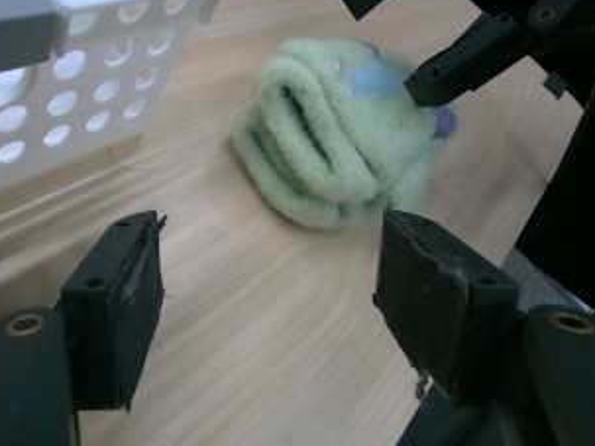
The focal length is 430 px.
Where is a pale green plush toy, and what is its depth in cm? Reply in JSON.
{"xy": [340, 144], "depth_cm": 15.9}
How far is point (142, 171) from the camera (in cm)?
16.5
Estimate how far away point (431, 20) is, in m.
0.362
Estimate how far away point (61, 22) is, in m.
0.078
